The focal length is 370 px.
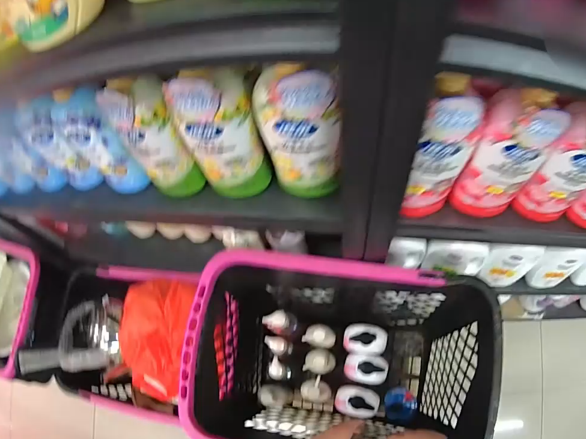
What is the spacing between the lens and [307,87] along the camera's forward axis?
351mm

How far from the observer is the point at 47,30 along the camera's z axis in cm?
24.8

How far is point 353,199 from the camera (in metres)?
0.470

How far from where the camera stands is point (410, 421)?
31.17 inches

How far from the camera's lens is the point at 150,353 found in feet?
2.362

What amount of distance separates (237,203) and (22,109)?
0.384 m

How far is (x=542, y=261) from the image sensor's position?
655mm

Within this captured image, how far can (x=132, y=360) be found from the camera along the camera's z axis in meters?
0.775

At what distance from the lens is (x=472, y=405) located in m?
0.590

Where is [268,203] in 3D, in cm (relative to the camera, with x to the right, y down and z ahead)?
(-3.9, -2.6, 59.1)

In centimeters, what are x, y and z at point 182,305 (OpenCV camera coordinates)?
(-25.5, 19.2, 80.4)

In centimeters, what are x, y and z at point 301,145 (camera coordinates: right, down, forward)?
(0.9, -8.7, 43.3)

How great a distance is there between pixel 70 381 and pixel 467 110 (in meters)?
1.045

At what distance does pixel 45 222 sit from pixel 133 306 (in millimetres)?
358

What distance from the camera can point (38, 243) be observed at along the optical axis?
93.3 centimetres
